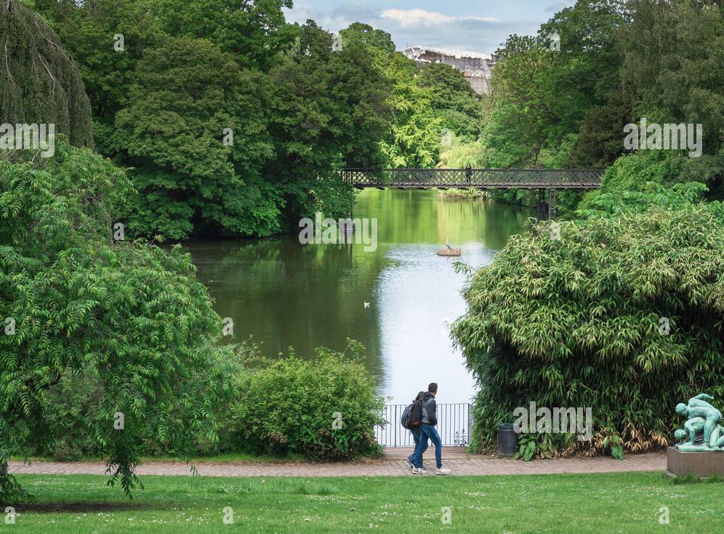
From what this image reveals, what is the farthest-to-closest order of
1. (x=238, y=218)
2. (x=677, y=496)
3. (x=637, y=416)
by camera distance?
(x=238, y=218) → (x=637, y=416) → (x=677, y=496)

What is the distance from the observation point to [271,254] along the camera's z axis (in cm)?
5716

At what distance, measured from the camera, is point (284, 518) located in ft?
43.8

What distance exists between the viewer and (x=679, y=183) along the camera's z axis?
48.1 meters

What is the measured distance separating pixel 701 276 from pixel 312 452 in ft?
26.7

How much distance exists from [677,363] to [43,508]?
12.5 meters

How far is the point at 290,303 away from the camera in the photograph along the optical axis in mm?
42234

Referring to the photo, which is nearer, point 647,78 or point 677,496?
point 677,496

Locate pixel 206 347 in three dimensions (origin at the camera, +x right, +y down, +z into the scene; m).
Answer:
(-2.14, 1.10, 15.30)

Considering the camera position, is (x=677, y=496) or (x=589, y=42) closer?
(x=677, y=496)

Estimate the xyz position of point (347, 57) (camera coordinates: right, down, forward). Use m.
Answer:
(-0.80, -11.84, 63.05)

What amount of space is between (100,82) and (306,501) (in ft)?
155

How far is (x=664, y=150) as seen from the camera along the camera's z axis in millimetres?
54951

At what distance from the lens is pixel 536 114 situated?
8009 cm

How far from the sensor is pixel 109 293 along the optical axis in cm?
1387

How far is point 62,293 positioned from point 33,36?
71.2ft

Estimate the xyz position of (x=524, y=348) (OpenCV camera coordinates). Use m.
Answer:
(3.07, 1.54, 21.17)

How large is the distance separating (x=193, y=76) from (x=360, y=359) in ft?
98.5

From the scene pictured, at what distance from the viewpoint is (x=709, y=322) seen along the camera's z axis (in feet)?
72.5

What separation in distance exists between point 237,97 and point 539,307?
39.9m

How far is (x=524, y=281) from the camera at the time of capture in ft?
71.2

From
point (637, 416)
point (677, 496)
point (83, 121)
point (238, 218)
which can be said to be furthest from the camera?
point (238, 218)
